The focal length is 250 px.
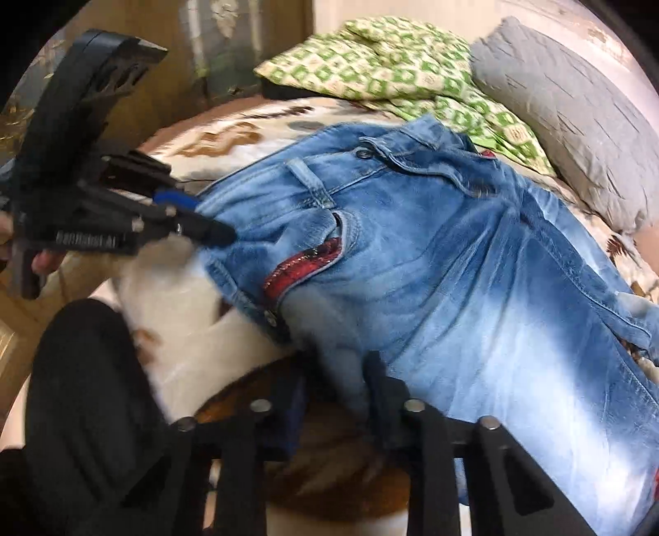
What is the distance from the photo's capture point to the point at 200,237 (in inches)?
5.48

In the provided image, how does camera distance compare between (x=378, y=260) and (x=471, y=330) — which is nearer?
(x=471, y=330)

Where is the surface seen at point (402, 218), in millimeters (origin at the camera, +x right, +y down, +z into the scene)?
(49, -51, 171)

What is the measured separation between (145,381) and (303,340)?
0.387 feet

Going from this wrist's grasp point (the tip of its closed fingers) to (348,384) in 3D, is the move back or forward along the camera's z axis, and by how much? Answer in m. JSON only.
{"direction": "back", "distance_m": 0.022}

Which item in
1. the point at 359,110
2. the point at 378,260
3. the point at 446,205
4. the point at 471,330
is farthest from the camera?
the point at 359,110

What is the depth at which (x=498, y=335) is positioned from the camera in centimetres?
12.3

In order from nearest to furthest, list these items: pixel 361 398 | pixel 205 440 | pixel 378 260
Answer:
pixel 205 440 < pixel 361 398 < pixel 378 260

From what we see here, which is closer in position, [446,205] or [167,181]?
[167,181]

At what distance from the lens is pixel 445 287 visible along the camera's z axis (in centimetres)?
13.9

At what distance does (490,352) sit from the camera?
0.390 feet

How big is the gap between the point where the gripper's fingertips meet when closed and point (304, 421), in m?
0.037

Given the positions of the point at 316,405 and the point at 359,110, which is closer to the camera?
the point at 316,405

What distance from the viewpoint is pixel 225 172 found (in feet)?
0.822

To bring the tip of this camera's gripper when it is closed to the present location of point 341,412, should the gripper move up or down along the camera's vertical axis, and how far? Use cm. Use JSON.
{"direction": "down", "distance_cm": 2.7}

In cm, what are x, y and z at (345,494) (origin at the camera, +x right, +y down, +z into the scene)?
(0.6, 10.3, 9.7)

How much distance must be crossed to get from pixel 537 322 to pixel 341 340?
0.127 meters

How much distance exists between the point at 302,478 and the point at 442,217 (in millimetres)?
191

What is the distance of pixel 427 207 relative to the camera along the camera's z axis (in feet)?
0.582

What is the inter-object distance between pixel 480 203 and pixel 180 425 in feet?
0.763

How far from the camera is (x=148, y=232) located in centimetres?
11.1

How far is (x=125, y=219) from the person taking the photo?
0.315 feet

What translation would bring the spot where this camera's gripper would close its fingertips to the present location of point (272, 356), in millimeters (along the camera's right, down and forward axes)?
(-36, 1, 10)

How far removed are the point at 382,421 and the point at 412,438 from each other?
0.037 ft

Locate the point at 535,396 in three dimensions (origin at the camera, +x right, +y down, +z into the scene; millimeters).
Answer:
(118, 62, 103)

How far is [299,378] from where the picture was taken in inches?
3.66

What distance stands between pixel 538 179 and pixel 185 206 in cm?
50.4
